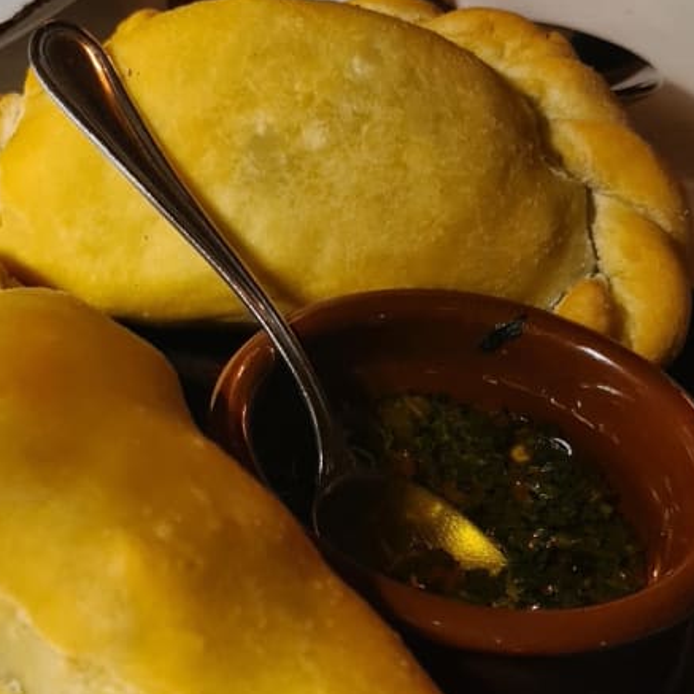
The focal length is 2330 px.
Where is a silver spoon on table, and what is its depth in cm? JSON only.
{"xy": [200, 227], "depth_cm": 37.3}
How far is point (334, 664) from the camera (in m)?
0.306
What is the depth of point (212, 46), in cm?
38.4
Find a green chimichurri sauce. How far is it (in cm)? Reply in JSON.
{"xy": [501, 504], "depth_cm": 35.9}
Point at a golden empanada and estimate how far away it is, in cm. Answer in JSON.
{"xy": [123, 648], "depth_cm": 30.1}
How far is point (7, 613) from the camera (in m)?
0.308
